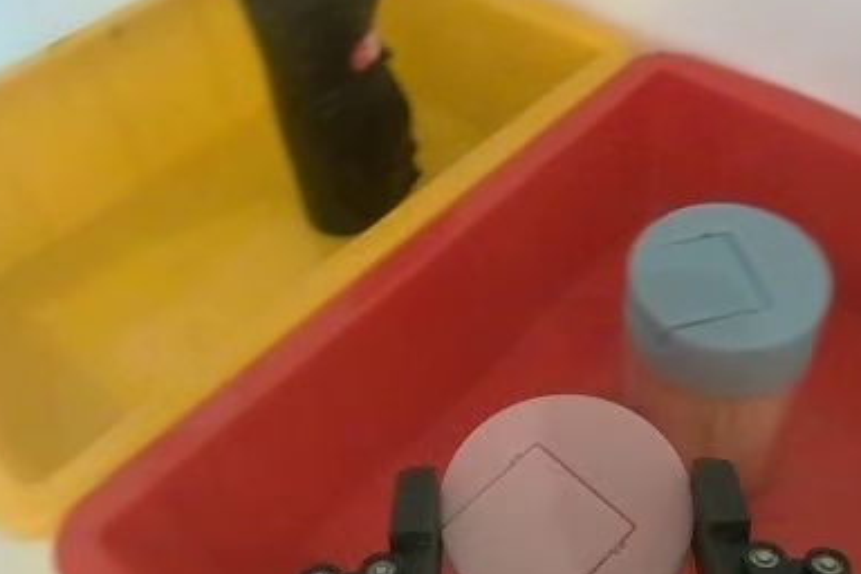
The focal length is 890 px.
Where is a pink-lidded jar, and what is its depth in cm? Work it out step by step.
Pixel: (563, 521)
Opposite edges: (445, 537), (691, 537)
Apparent size = 691 - 445 = 246 px
Physical size: about 4.4 cm
Depth = focal length * physical size / apparent size = 890 * 4.4 / 246 = 15.9 cm
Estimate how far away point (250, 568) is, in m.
0.26
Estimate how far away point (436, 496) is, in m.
0.16
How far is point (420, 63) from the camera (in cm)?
42.4
